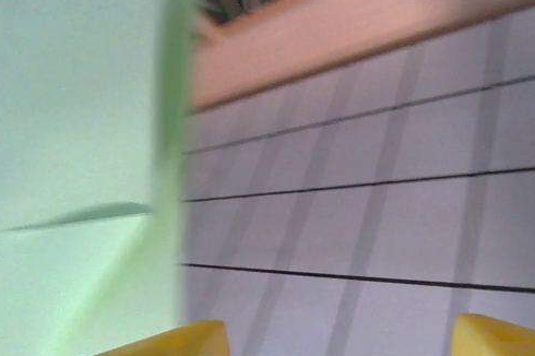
Input: How far is it, along the gripper's heading, from the fingertips to the paper at (66, 133)? I need it in centimetres. A rough figure will do. Answer in JSON.
Output: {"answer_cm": 6}
Input: how much do we shift the wrist sideways to center the fingers on the paper at (66, 133)
I need it in centimetres. A rough figure will do. Answer in JSON. Count right as positive.
Output: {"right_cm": -8}
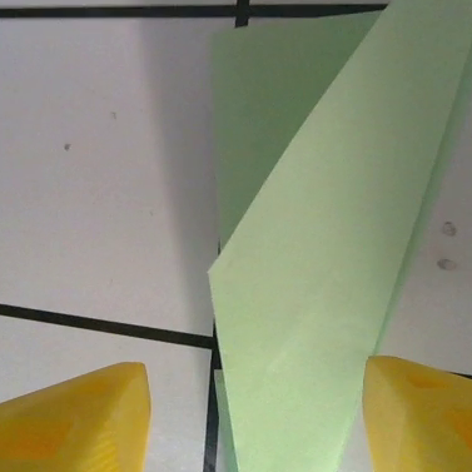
Input: How far is it, along the gripper's heading, from the fingertips to the paper plane at (332, 274)? I need it in centimetres. A rough figure will do. Answer in JSON.
Output: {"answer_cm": 4}
Input: how much do we shift the wrist sideways to center the fingers on the paper plane at (332, 274)
I need it in centimetres. A rough figure will do. Answer in JSON. Use signs: + is right.
Output: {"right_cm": 2}
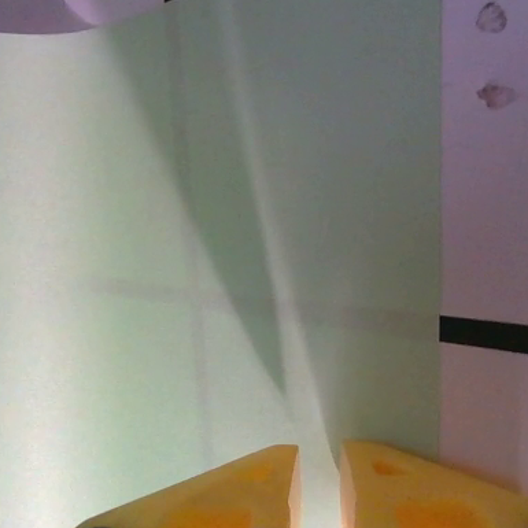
Input: How far is it, along the gripper's heading, from the fingertips to the paper at (77, 240)? I need it in centimetres. A rough figure will do. Answer in JSON.
Output: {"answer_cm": 6}
Input: how much do we shift the wrist sideways to center the fingers on the paper at (77, 240)
I need it in centimetres. A rough figure will do. Answer in JSON. Count right as positive.
Output: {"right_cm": -6}
